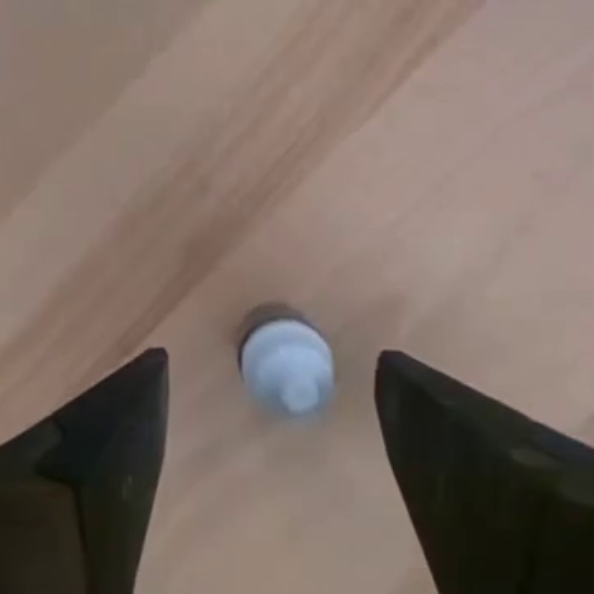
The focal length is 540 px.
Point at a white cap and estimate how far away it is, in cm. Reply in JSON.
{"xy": [282, 363], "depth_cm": 10.0}
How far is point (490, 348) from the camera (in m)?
0.128
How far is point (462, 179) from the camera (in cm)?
12.4
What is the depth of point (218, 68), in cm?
12.4
